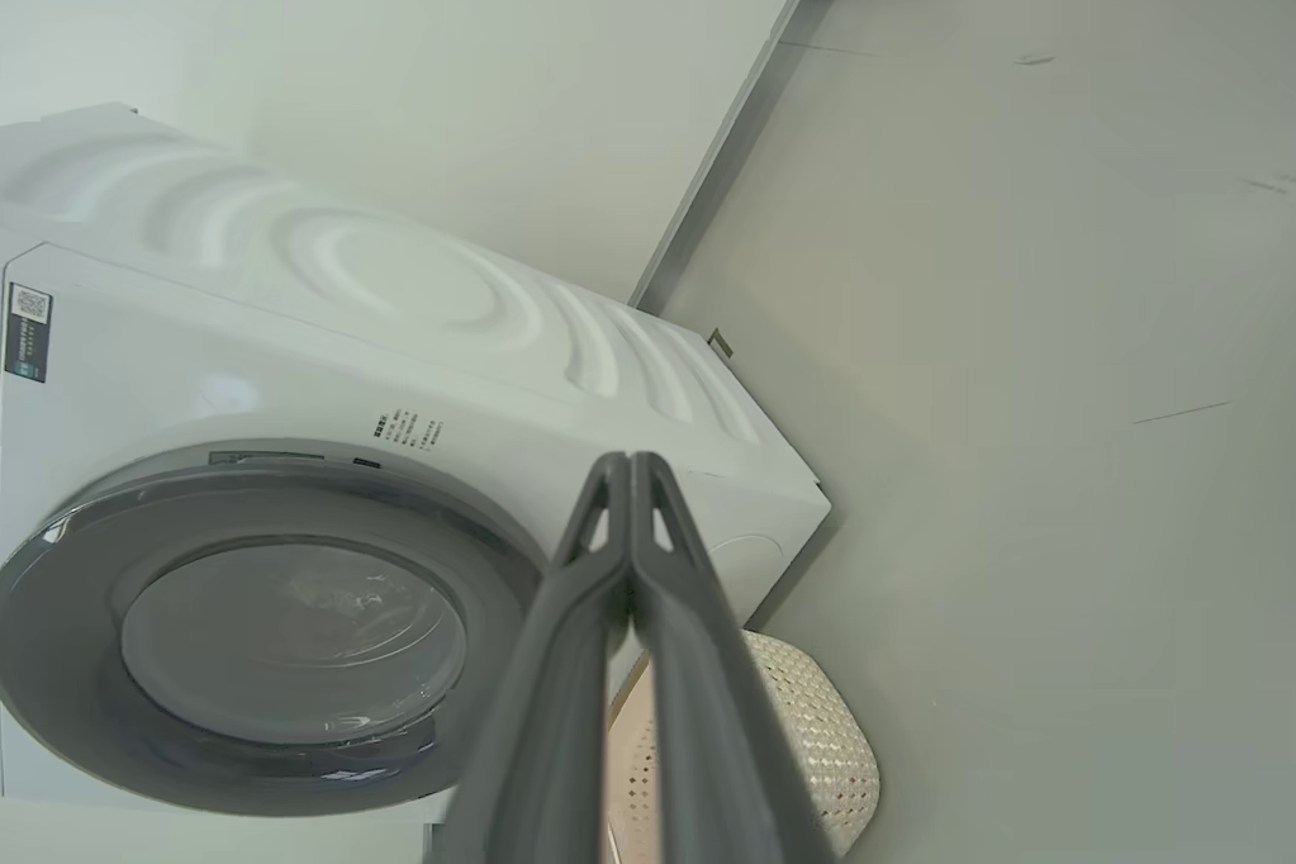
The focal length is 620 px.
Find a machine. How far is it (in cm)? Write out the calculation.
Pixel: (366, 278)
Edges: (265, 817), (329, 192)
Size in pixels = sqrt((329 - 265)**2 + (817 - 192)**2) = 628 px
Physical size ~ 61.3 cm
Depth = focal length * physical size / size in pixels = 620 * 61.3 / 628 = 60.5 cm
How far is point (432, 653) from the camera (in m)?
0.600
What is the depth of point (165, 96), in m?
0.815
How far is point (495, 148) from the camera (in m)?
0.952
